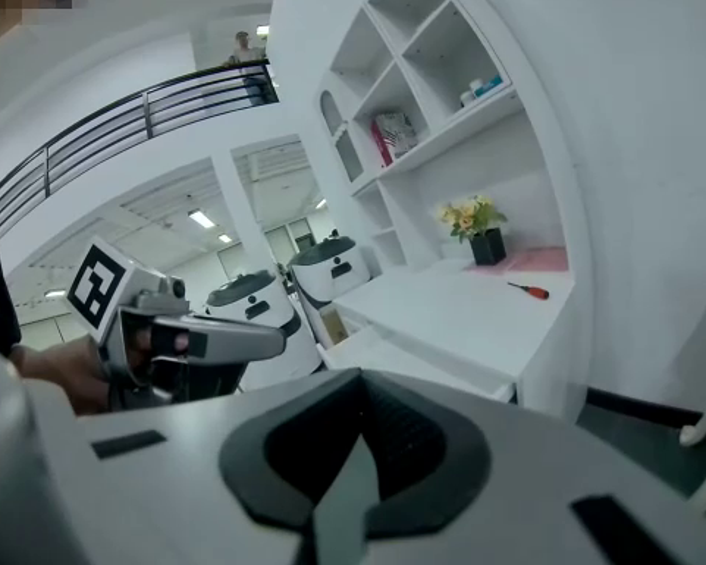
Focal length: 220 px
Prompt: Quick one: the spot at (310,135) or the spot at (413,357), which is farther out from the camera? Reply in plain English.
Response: It's the spot at (310,135).

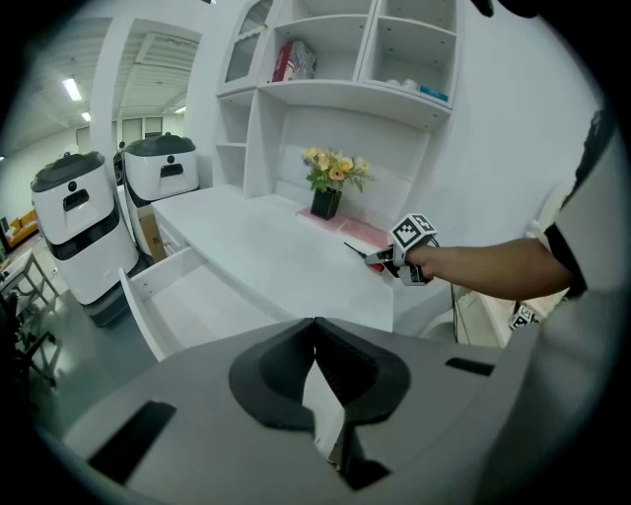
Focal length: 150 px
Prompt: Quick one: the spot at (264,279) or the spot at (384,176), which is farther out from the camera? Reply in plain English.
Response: It's the spot at (384,176).

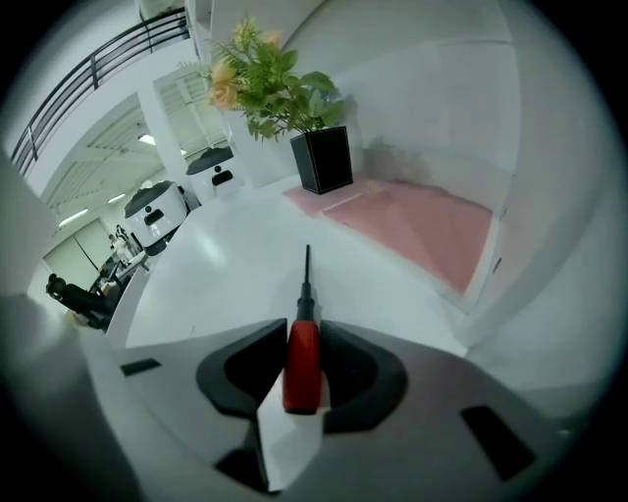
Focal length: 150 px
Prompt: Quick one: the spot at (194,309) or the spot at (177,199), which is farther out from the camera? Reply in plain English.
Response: It's the spot at (177,199).

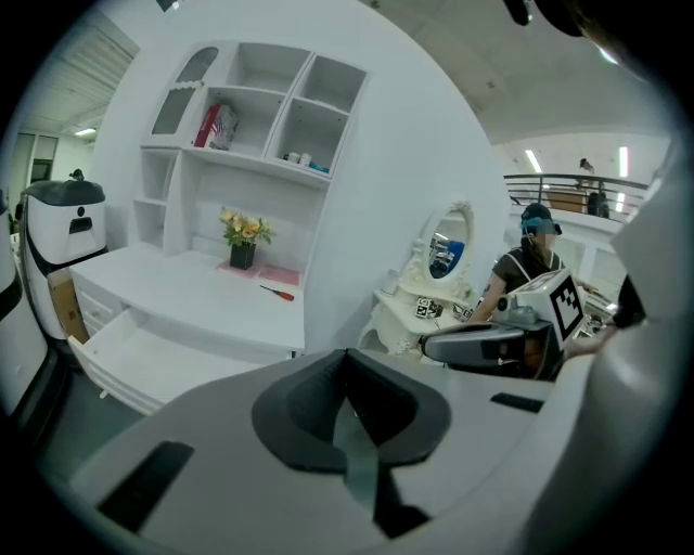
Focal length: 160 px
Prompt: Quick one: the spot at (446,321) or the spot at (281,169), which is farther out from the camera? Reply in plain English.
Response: It's the spot at (446,321).

